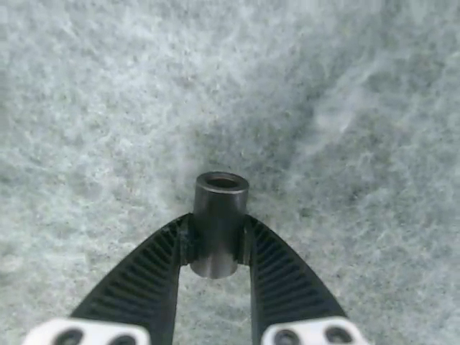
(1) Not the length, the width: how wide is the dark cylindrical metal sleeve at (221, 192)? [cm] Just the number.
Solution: 1.7
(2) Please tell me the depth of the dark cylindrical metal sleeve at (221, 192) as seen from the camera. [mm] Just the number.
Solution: 108
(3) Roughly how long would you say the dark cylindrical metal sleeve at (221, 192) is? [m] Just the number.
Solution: 0.039
